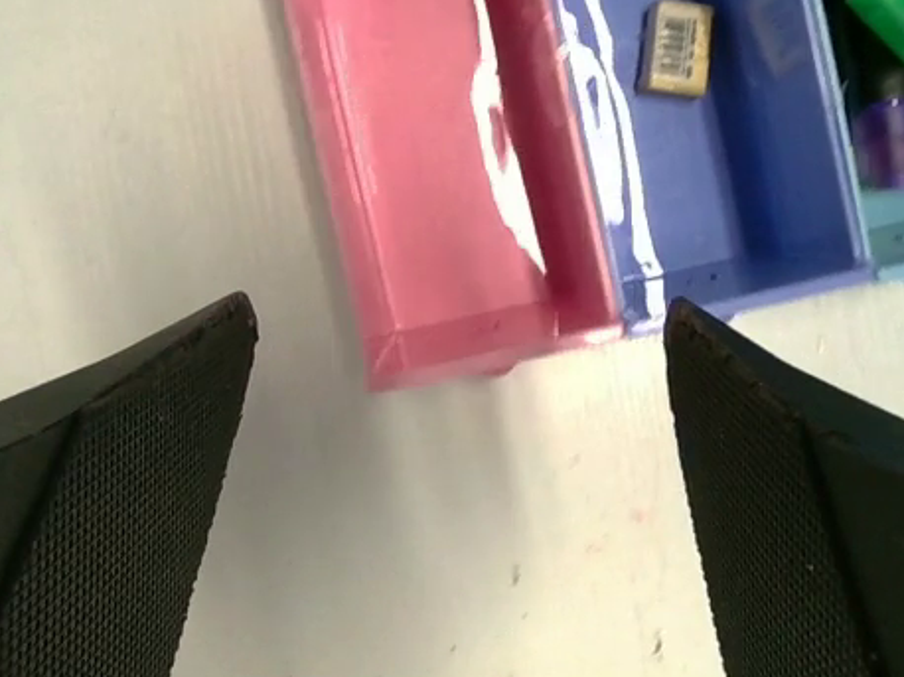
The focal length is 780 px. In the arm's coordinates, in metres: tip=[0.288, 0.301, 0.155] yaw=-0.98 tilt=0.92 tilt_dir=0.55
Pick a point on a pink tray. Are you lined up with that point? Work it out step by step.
Pink tray: pixel (421, 30)
Spot straight below the gripper: (453, 283)
Error right in the picture ≈ -0.013 m
Error up in the picture ≈ 0.094 m
Picture right, in the arm's axes = (cos(yaw), sin(yaw)) = (cos(-0.98), sin(-0.98)) = (0.557, -0.830)
Picture up, in the arm's axes = (-sin(yaw), cos(yaw)) = (0.830, 0.557)
Move = error right × picture right + error up × picture up = -0.013 × (0.557, -0.830) + 0.094 × (0.830, 0.557) = (0.071, 0.063) m
Goal = tip + move = (0.288, 0.301) + (0.071, 0.063) = (0.359, 0.364) m
Length of the move = √(0.071² + 0.063²) = 0.095 m
Lined up (within 0.02 m)? 0.095 ≥ 0.02, so no
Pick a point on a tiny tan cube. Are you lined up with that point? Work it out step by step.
Tiny tan cube: pixel (672, 68)
Spot straight below the gripper: (453, 283)
Error right in the picture ≈ 0.077 m
Error up in the picture ≈ 0.079 m
Picture right, in the arm's axes = (cos(yaw), sin(yaw)) = (cos(-0.98), sin(-0.98)) = (0.557, -0.830)
Picture up, in the arm's axes = (-sin(yaw), cos(yaw)) = (0.830, 0.557)
Move = error right × picture right + error up × picture up = 0.077 × (0.557, -0.830) + 0.079 × (0.830, 0.557) = (0.108, -0.020) m
Goal = tip + move = (0.288, 0.301) + (0.108, -0.020) = (0.396, 0.281) m
Length of the move = √(0.108² + (-0.020)²) = 0.110 m
Lined up (within 0.02 m)? 0.110 ≥ 0.02, so no
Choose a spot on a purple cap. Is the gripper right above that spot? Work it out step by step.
Purple cap: pixel (895, 129)
Spot straight below the gripper: (453, 283)
Error right in the picture ≈ 0.159 m
Error up in the picture ≈ 0.058 m
Picture right, in the arm's axes = (cos(yaw), sin(yaw)) = (cos(-0.98), sin(-0.98)) = (0.557, -0.830)
Picture up, in the arm's axes = (-sin(yaw), cos(yaw)) = (0.830, 0.557)
Move = error right × picture right + error up × picture up = 0.159 × (0.557, -0.830) + 0.058 × (0.830, 0.557) = (0.137, -0.100) m
Goal = tip + move = (0.288, 0.301) + (0.137, -0.100) = (0.425, 0.201) m
Length of the move = √(0.137² + (-0.100)²) = 0.170 m
Lined up (within 0.02 m)? 0.170 ≥ 0.02, so no
